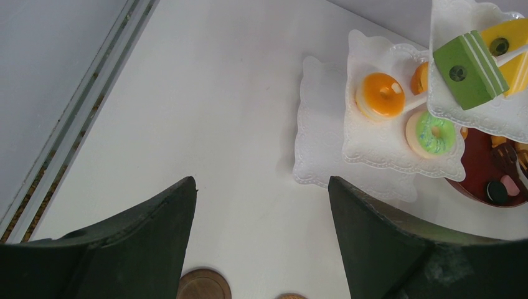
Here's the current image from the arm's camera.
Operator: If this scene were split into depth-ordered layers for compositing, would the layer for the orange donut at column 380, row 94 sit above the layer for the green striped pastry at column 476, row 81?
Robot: no
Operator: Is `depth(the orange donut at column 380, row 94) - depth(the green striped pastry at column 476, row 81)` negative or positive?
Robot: positive
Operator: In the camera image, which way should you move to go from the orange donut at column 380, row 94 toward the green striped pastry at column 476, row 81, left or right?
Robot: right
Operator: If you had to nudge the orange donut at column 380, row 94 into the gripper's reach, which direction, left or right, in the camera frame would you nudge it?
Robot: left
